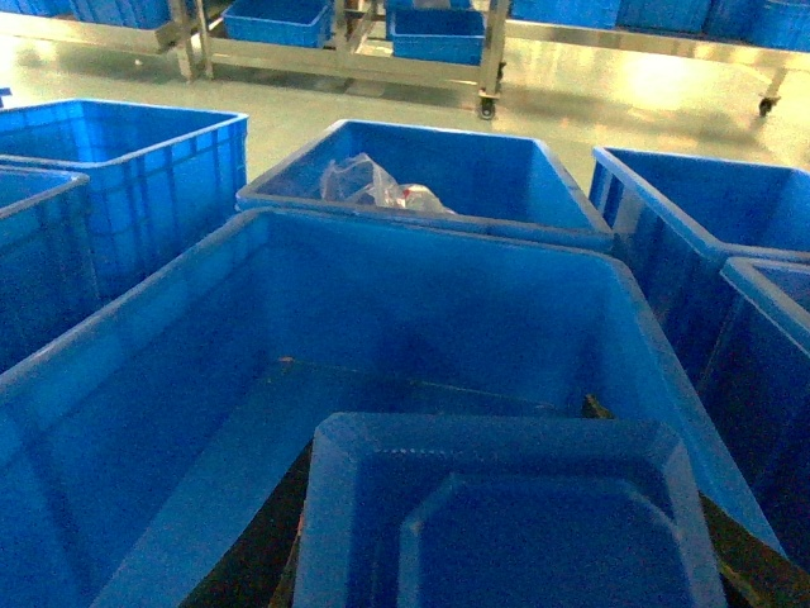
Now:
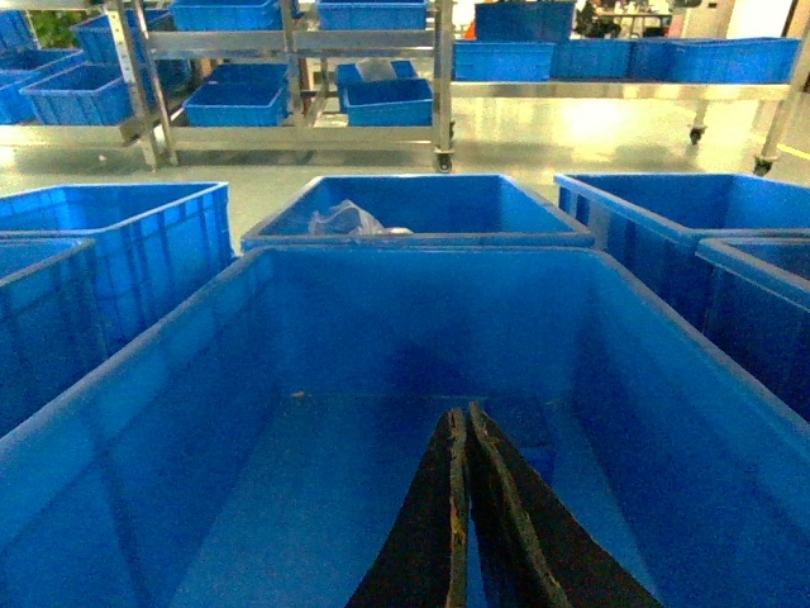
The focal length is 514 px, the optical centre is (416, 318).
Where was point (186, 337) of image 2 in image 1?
[151, 313]
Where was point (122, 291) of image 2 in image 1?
[120, 229]
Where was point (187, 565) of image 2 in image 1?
[139, 536]
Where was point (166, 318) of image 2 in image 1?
[128, 294]
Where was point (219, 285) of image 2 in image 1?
[200, 254]
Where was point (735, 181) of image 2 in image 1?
[792, 178]
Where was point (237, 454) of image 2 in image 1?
[207, 422]
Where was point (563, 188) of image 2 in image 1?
[599, 163]
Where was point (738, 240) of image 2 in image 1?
[767, 262]
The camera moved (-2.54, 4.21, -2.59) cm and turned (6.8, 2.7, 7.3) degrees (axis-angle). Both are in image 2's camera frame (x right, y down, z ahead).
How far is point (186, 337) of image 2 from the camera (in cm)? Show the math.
Same point in image 1: (151, 313)
Lens distortion: small
With the camera's turn undone = (151, 313) rotated by (-6.8, -2.7, -7.3) degrees = (122, 411)
Disparity in y = 411 - 337 = 74 px
Pixels from centre = 411 - 318 = 93 px
Depth = (focal length * move down - pixels from centre * move ahead) / disparity = (514 * 4.21 - 93 * (-2.59)) / 74 = (2163.94 - (-240.87)) / 74 = 2404.81 / 74 = 32.5 cm
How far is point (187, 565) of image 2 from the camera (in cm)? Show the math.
Same point in image 1: (139, 536)
Lens distortion: small
With the camera's turn undone = (139, 536) rotated by (-6.8, -2.7, -7.3) degrees = (124, 659)
Disparity in y = 659 - 565 = 94 px
Pixels from centre = 659 - 318 = 341 px
Depth = (focal length * move down - pixels from centre * move ahead) / disparity = (514 * 4.21 - 341 * (-2.59)) / 94 = (2163.94 - (-883.19)) / 94 = 3047.13 / 94 = 32.4 cm
